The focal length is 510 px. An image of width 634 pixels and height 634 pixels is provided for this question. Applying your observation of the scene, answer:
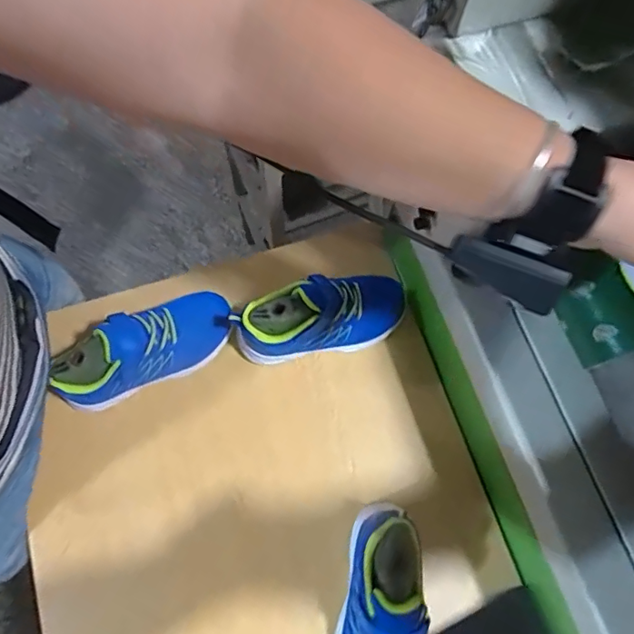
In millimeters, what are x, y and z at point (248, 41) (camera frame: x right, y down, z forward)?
(-35, -141, 259)

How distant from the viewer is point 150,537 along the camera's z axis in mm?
535

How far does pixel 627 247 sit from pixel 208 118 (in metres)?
0.246

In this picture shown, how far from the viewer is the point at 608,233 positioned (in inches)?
11.22

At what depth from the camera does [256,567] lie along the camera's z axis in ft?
1.739

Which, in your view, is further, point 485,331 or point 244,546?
point 244,546

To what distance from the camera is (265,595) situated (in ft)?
1.709

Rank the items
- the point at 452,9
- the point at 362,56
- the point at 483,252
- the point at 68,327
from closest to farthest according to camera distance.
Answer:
the point at 362,56 → the point at 483,252 → the point at 452,9 → the point at 68,327

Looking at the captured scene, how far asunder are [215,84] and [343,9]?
0.076m

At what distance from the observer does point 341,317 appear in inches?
21.30

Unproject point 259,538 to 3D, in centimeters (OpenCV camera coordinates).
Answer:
(-6.1, 23.6, 53.9)

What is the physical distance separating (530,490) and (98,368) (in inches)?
16.73

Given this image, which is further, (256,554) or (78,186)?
(78,186)

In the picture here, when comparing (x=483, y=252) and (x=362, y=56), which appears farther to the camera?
(x=483, y=252)

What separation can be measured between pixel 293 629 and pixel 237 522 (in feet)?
0.384

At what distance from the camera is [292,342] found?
21.40 inches

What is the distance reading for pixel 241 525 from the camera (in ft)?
1.780

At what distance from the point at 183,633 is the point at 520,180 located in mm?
520

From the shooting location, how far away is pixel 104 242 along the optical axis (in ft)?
4.823

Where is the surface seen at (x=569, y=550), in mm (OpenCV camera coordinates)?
(212, 197, 425)

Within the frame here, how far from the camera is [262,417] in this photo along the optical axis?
0.582 m

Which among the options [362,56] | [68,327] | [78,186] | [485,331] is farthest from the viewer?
[78,186]

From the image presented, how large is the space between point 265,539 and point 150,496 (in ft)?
0.435
